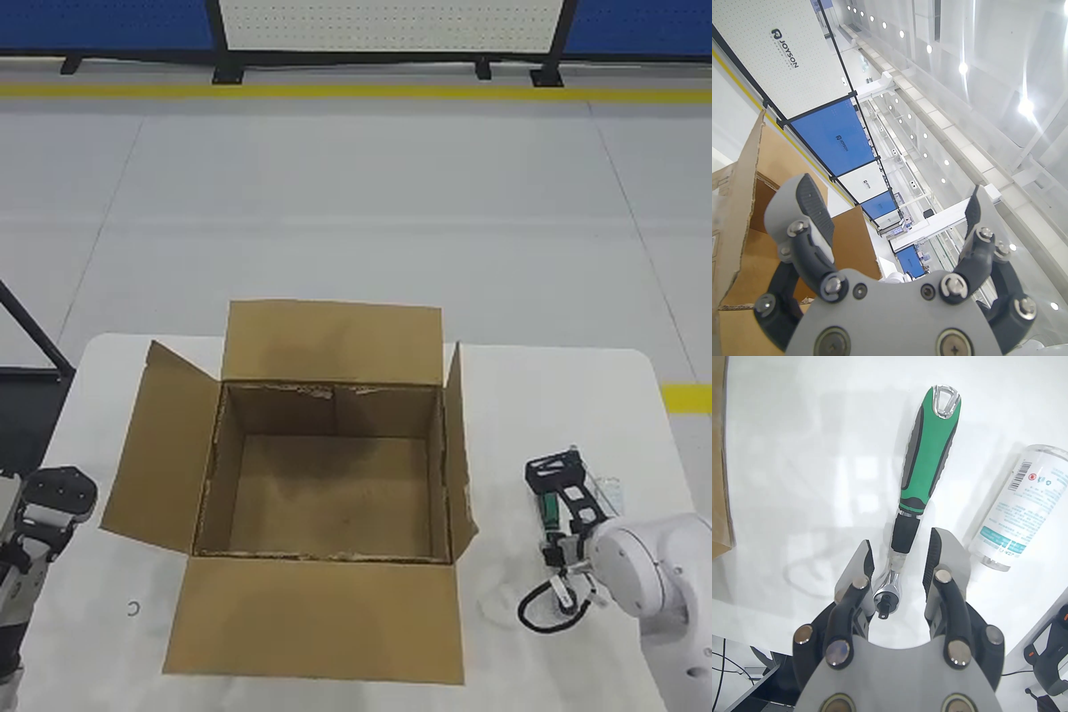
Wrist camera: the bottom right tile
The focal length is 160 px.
How wide must the gripper open to fit around the white printed label at pixel (1027,504), in centimetres? Roughly is fine. Return JSON.
Answer: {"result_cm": 4}
Check the length of the white printed label at pixel (1027,504). Give it in centimetres. Roughly is fine. Return JSON.
Answer: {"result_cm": 10}
